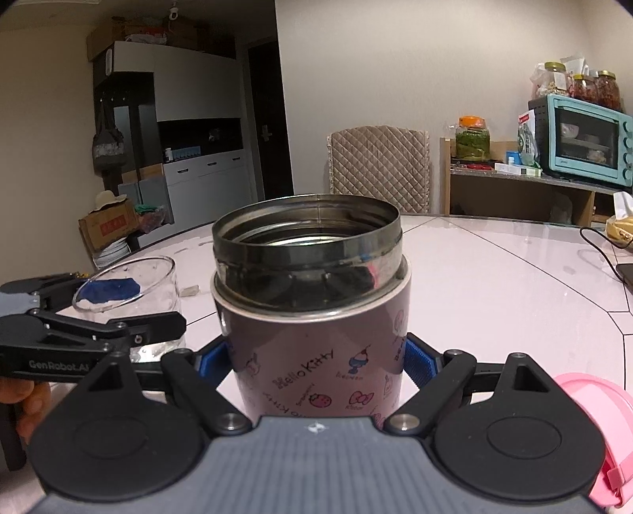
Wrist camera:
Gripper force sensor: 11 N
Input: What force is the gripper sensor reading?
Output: 11 N
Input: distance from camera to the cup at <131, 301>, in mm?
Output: 149
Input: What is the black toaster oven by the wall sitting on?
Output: The oven is actually light blue, and it sits on a wooden shelf unit.
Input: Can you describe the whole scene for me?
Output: A gripper with black and grey jaws is around a pink container with a metal rim on a white table. A clear glass stands to the left and a pink object lies to the right. Behind the table are a quilted chair, white cabinets, a cardboard box, and a light blue oven with jars on top.
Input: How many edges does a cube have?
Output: A cube has twelve edges.
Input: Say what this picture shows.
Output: A gripper reaches around a pink, cartoon-decorated container with a metal rim on a white table in a home.
